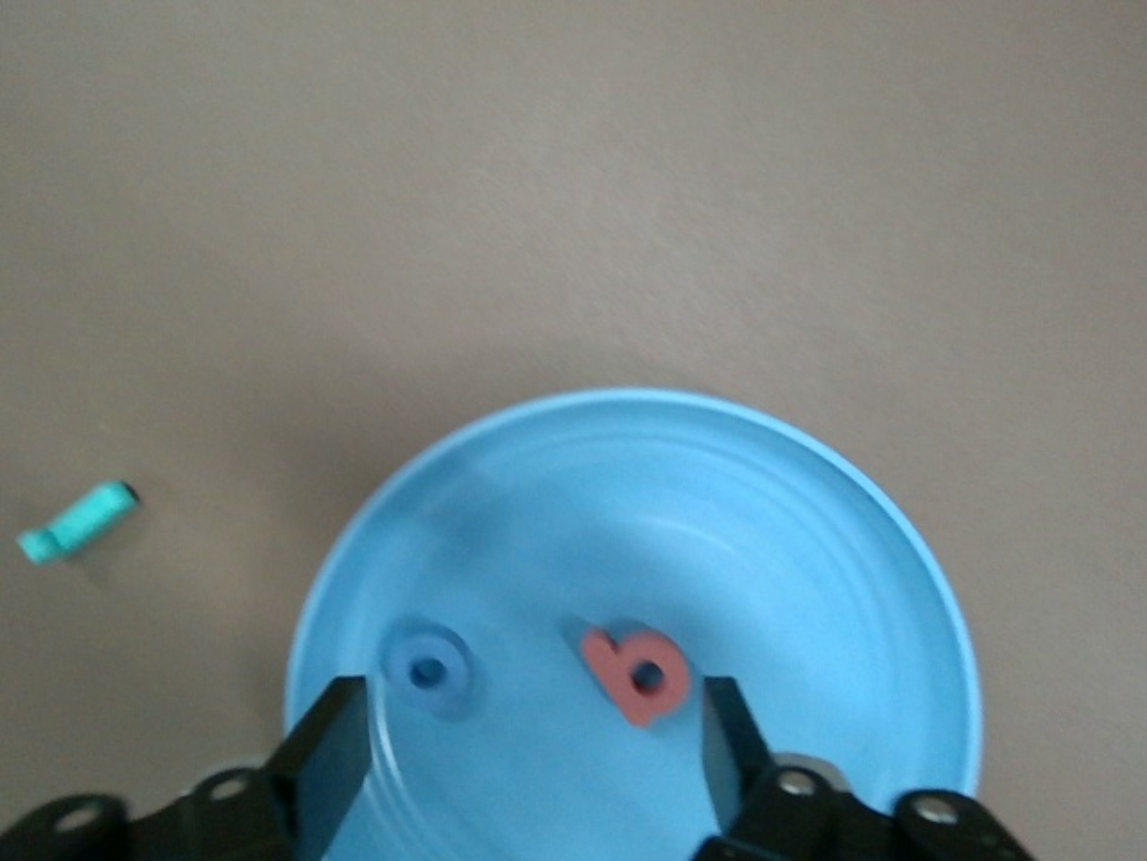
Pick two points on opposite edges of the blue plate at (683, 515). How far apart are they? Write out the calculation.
Real size ≈ 18.8 cm
Edge pixels: (300, 625), (965, 625)
Size in pixels = 965 − 300 = 665 px
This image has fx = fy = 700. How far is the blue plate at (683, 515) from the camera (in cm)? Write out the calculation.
Depth = focal length × real size / size in pixels = 700 × 18.8 / 665 = 19.8 cm
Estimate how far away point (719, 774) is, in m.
0.134
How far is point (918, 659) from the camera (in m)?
0.204
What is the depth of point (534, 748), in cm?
22.0
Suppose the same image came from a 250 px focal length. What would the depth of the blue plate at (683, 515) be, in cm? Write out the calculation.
Depth = focal length × real size / size in pixels = 250 × 18.8 / 665 = 7.1 cm
